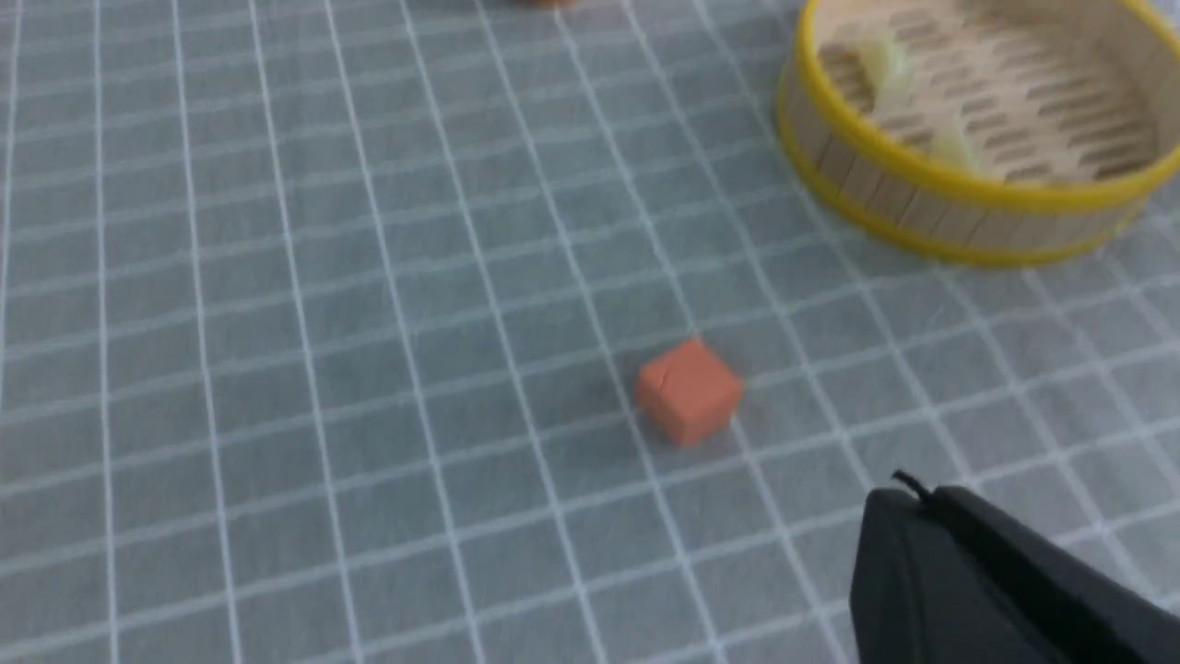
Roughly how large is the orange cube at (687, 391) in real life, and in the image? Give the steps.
Actual size: about 4.3 cm
Edge pixels: (656, 423), (721, 359)
Apparent size = sqrt((721 - 656)^2 + (423 - 359)^2) = 91 px
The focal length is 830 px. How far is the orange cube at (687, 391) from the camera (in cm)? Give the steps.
Depth = focal length * actual size / apparent size = 830 * 4.3 / 91 = 39.2 cm
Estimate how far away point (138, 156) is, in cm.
48.8
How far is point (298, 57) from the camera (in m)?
0.54
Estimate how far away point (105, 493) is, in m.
0.38
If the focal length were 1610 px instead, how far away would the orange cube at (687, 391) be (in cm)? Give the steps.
Depth = focal length * actual size / apparent size = 1610 * 4.3 / 91 = 76.1 cm
